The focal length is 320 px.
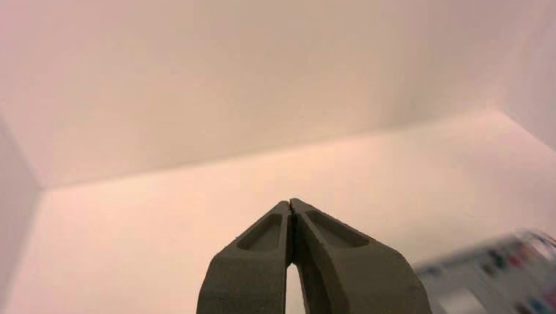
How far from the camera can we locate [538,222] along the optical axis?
585 mm

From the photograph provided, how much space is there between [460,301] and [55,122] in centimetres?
67.8

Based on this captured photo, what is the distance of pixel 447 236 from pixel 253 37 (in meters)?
0.484

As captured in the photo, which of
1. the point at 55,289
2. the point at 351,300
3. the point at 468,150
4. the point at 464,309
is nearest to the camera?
the point at 351,300

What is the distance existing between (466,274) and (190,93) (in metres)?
0.518

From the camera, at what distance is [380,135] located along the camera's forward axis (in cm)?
75.1

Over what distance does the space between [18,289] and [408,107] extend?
0.834 meters

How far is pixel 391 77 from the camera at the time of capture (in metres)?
0.694

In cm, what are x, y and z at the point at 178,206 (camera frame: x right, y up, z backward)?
(-18.6, -9.3, -58.8)

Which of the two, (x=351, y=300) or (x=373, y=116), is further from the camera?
(x=373, y=116)

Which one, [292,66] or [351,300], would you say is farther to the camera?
[292,66]

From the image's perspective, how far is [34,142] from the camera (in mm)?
554

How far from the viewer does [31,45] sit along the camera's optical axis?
0.459 m

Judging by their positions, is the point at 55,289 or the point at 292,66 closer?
the point at 55,289

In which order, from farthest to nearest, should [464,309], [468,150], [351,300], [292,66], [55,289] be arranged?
1. [468,150]
2. [292,66]
3. [55,289]
4. [464,309]
5. [351,300]

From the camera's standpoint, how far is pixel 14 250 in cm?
50.9

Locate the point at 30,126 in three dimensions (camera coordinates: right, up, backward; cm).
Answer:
(-43.0, 5.4, -53.5)

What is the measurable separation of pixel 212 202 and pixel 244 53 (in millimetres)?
279

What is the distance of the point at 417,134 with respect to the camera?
75.7 cm

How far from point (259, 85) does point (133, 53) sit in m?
0.226

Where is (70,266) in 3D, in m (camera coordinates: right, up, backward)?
(-0.334, -0.177, -0.497)

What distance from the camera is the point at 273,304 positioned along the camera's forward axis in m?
0.069

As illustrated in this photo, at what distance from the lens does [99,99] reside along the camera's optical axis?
53.8cm
